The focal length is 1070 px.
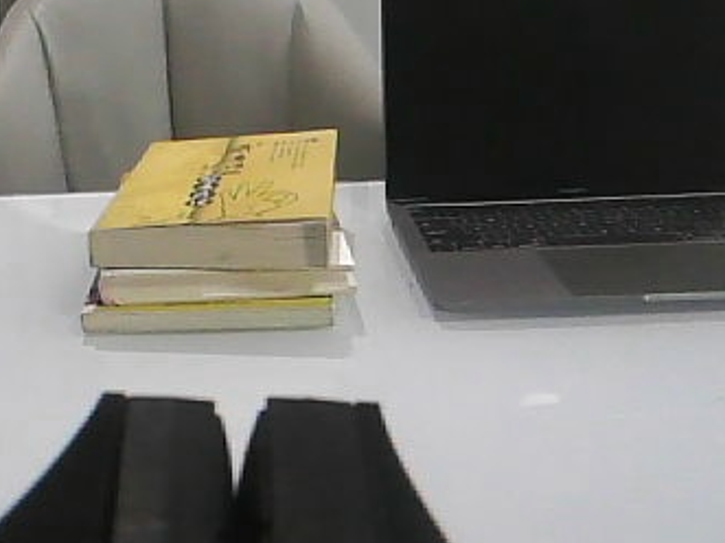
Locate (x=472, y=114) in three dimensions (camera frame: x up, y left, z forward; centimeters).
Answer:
(12.2, -8.4, 84.6)

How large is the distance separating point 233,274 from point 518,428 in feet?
0.639

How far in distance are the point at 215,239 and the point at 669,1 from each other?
16.82 inches

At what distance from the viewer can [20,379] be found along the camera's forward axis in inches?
23.18

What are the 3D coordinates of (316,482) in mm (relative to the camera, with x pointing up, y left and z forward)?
(-19, 4, 100)

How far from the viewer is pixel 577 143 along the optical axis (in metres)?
0.862

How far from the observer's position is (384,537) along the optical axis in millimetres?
93

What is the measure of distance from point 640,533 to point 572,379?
137 mm

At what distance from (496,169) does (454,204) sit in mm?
46

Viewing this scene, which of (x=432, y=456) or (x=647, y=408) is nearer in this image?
(x=432, y=456)

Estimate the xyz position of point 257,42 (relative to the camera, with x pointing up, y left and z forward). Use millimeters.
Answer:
(254, 116, 1178)

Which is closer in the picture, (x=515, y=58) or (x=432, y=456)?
(x=432, y=456)

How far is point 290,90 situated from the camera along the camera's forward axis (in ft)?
3.869

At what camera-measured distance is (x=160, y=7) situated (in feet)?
3.890

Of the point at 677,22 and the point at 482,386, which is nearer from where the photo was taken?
the point at 482,386

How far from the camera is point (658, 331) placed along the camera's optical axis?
65.0 centimetres

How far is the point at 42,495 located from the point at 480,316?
22.98 inches

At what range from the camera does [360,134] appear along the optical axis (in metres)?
1.116

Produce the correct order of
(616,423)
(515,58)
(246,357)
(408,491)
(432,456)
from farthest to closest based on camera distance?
(515,58)
(246,357)
(616,423)
(432,456)
(408,491)

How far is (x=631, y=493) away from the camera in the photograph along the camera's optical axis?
1.619 ft

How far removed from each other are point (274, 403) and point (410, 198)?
0.742 m

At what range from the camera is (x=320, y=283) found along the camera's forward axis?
0.649 metres

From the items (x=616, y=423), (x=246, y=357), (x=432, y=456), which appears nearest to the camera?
(x=432, y=456)
